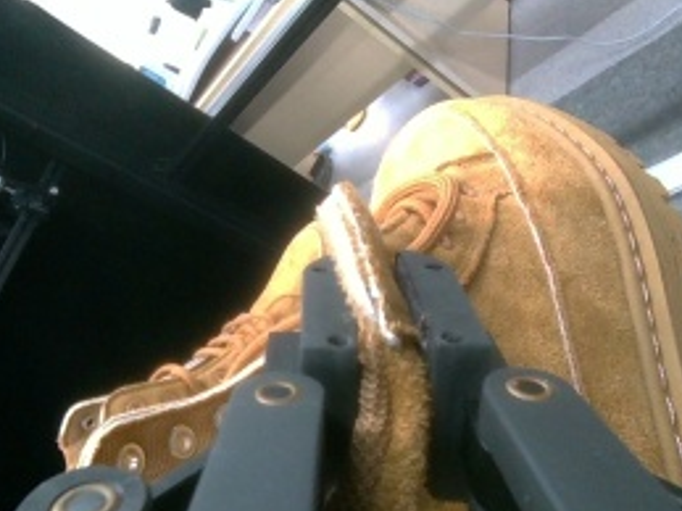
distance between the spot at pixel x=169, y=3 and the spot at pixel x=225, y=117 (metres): 1.15
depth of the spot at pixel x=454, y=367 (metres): 0.08
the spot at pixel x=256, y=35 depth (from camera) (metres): 1.58
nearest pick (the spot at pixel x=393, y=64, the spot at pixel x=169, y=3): spot at pixel x=393, y=64
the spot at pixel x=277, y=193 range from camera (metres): 1.42
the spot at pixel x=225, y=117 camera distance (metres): 1.20
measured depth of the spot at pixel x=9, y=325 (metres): 1.08
